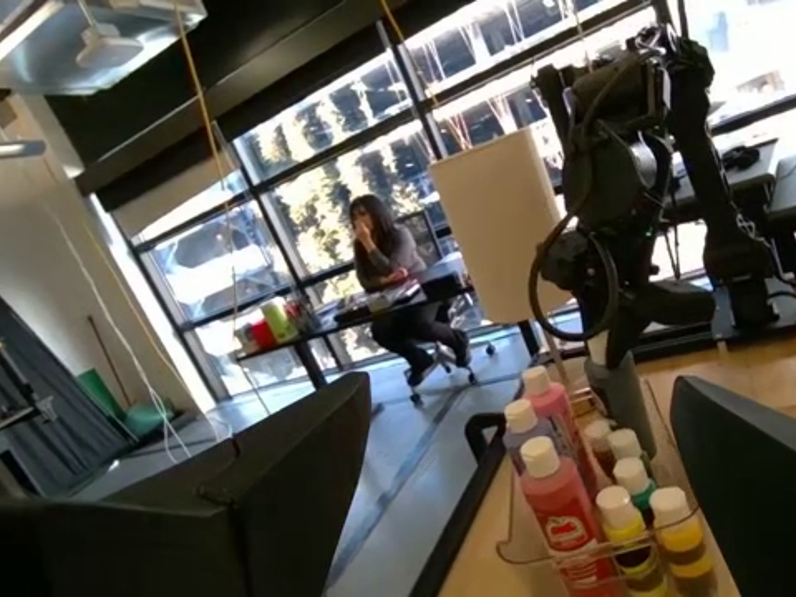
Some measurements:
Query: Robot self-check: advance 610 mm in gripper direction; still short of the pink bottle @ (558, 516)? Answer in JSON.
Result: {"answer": false}
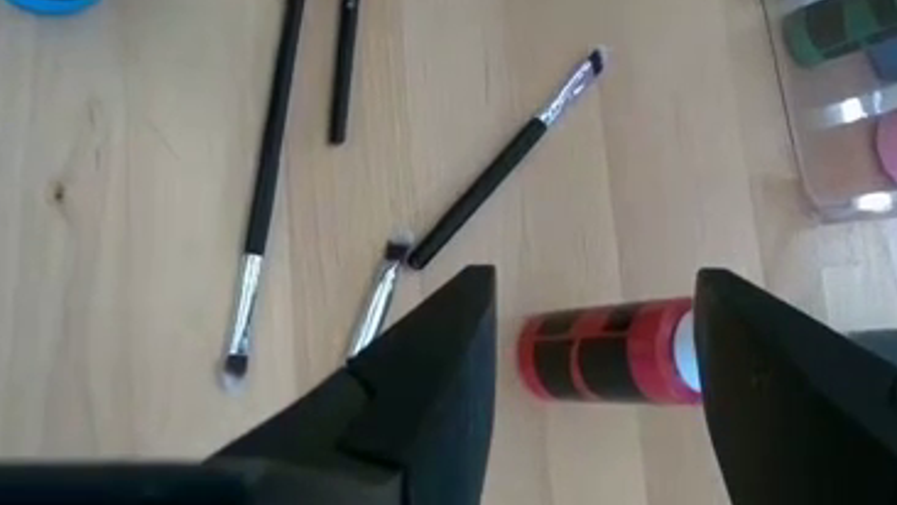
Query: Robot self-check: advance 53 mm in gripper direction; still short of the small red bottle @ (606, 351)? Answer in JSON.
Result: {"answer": true}
